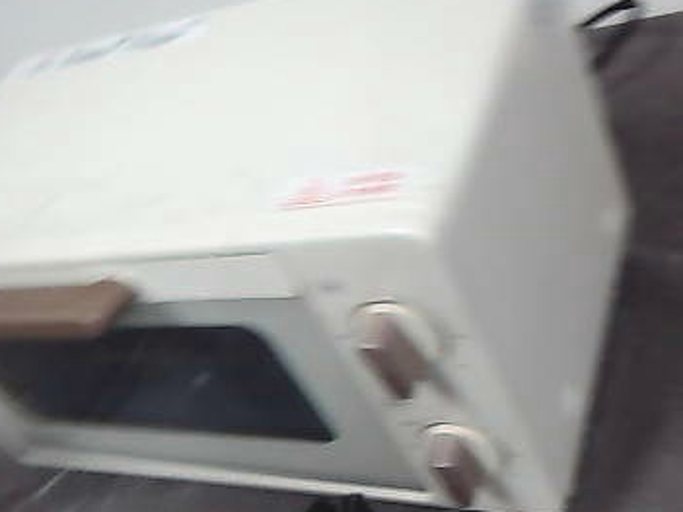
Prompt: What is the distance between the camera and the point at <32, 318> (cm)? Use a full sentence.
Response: The point at <32, 318> is at a depth of 37.5 cm.

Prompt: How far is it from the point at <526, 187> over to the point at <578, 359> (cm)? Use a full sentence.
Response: As the crow flies, the point at <526, 187> to the point at <578, 359> is 9.9 cm.

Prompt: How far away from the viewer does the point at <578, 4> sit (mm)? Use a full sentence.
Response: The point at <578, 4> appears at a camera distance of 722 mm.

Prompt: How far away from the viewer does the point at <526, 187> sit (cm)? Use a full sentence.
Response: From the lens, the point at <526, 187> is about 36.0 cm away.

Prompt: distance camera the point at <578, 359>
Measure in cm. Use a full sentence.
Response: The distance between the lens and the point at <578, 359> is 41.2 cm.

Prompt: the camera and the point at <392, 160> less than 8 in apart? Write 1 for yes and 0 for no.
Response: 0

